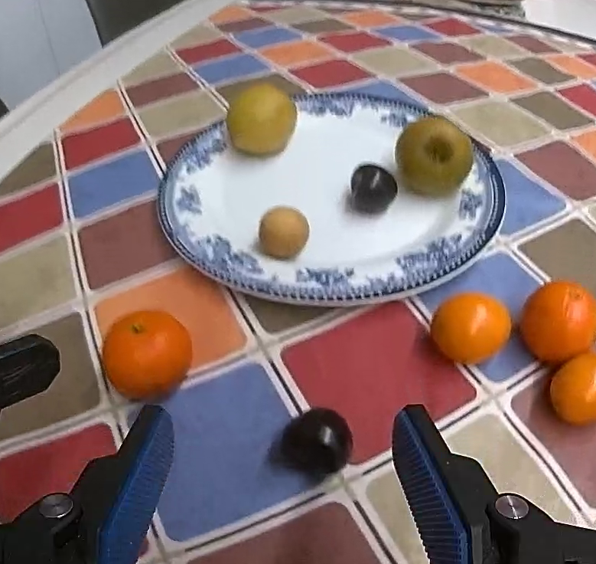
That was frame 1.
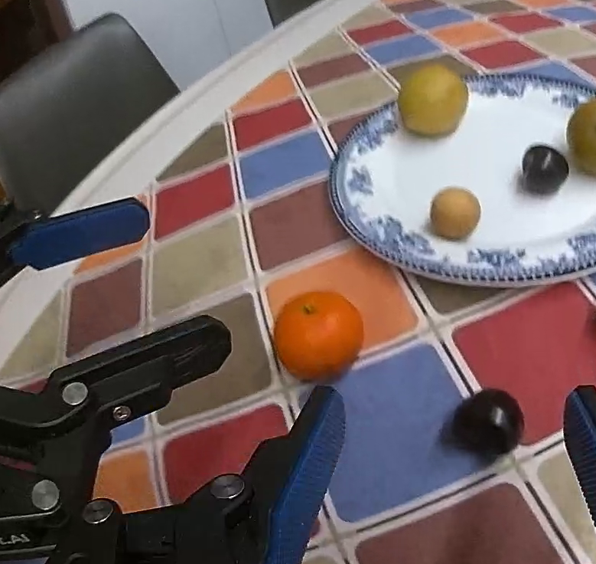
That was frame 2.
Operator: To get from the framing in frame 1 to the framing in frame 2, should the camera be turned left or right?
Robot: Left.
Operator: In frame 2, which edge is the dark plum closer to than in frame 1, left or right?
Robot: Right.
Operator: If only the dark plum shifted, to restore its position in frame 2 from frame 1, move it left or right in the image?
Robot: Right.
